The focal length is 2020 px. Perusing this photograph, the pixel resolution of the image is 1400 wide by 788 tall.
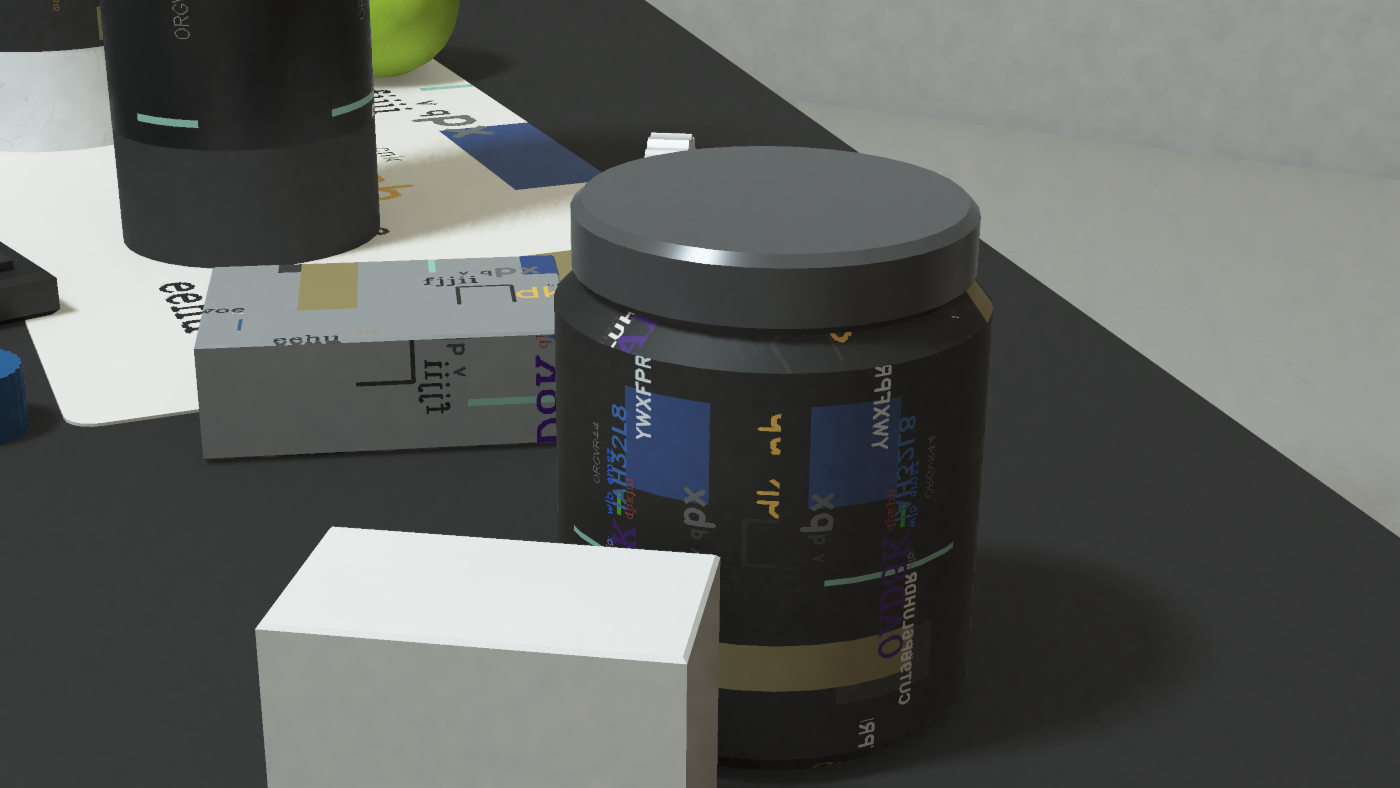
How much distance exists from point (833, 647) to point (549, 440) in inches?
6.87

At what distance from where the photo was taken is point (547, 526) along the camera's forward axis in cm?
48.5

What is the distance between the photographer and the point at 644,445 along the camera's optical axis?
0.36 metres

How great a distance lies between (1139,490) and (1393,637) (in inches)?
3.39

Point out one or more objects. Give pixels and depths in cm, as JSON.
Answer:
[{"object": "box", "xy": [377, 356], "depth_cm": 51.4}]

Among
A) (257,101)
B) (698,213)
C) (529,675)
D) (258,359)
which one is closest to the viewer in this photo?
(529,675)

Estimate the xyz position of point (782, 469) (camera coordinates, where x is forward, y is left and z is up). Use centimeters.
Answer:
(35.6, -1.5, -1.3)

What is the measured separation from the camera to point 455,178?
77.0cm

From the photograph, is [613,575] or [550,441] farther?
[550,441]

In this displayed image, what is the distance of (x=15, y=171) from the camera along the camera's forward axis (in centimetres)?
77.3

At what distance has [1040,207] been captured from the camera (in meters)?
3.80

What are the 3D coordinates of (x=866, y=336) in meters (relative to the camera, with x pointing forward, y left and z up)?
(0.355, -0.029, 0.010)

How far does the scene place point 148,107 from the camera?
0.65 m

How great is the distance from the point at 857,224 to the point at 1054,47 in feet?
13.19

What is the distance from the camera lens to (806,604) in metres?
0.37

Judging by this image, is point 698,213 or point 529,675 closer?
point 529,675

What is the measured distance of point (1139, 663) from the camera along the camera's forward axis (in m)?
0.43

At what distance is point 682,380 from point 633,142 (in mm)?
485
